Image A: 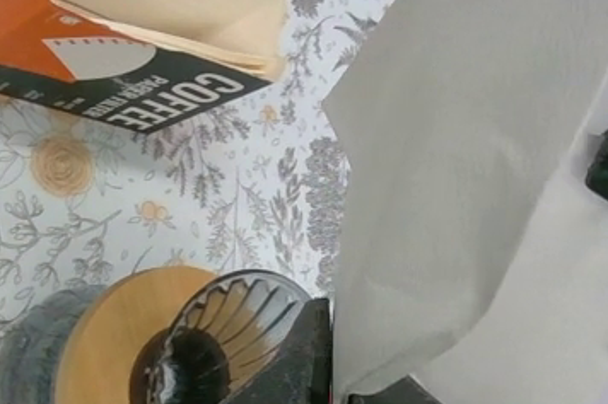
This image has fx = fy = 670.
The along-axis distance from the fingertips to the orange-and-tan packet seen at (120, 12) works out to 0.201 m.
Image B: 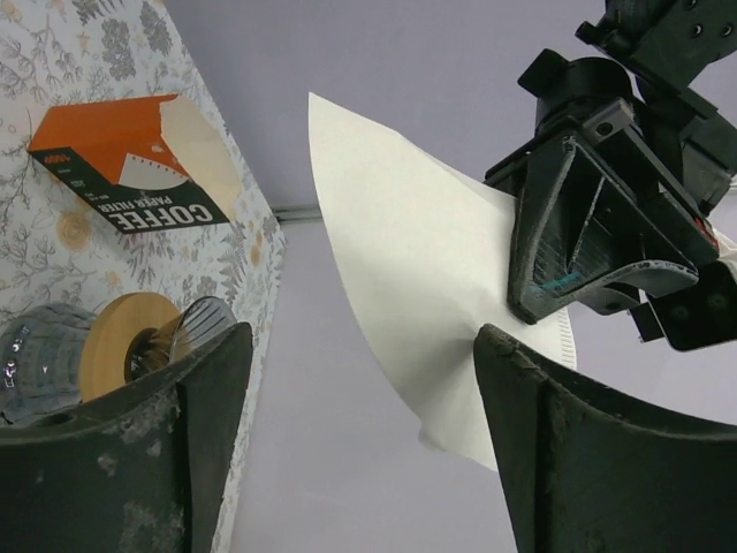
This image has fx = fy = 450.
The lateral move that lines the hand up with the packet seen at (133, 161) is 0.199 m to the left.
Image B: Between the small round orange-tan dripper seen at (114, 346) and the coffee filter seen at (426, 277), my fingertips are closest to the coffee filter.
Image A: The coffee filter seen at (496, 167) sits 0.062 m from the gripper's fingertips.
